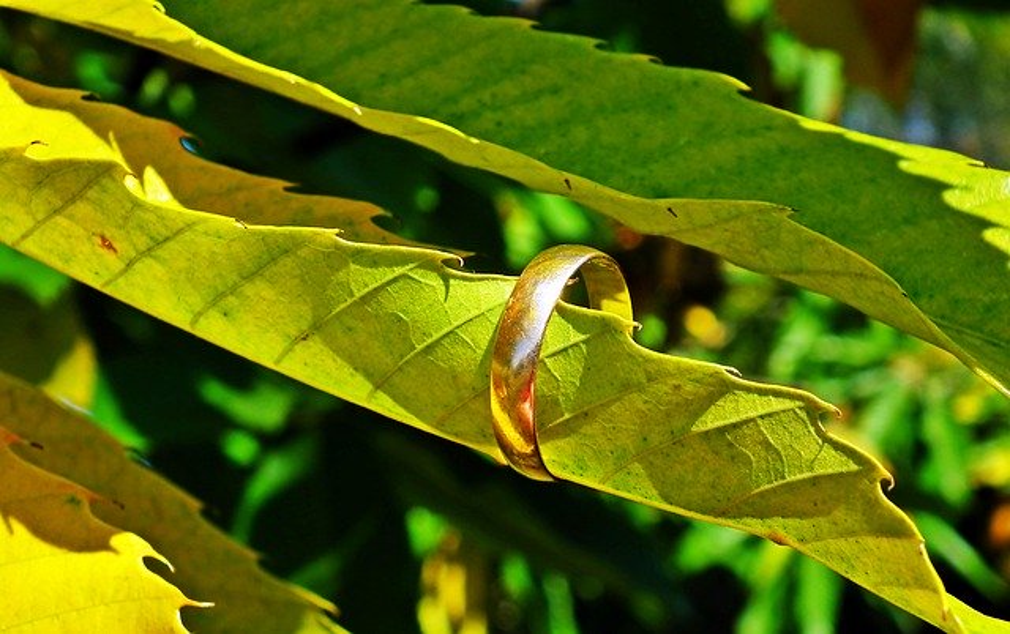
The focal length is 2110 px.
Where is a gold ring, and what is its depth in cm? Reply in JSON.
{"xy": [529, 343], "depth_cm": 18.0}
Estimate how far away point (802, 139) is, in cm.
22.0
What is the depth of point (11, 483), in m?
0.198
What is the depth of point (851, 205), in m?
0.216
